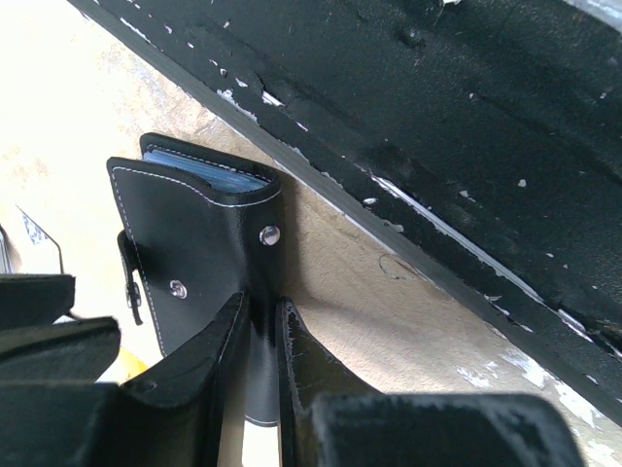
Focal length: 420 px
Work out how far pixel [144, 76] is from the camera's viewpoint. [centimetres]
14.6 cm
Taking 30 cm as the threshold, is pixel [144, 75] beyond it from the camera? True or false?
false
From the camera, how far is pixel [427, 52], in centimetres?
8.8 cm
What is the depth value of pixel [83, 75], in centimetres?
16.6 cm
From this vantage point, how far off is pixel [477, 333], in centimetres?
11.6 cm
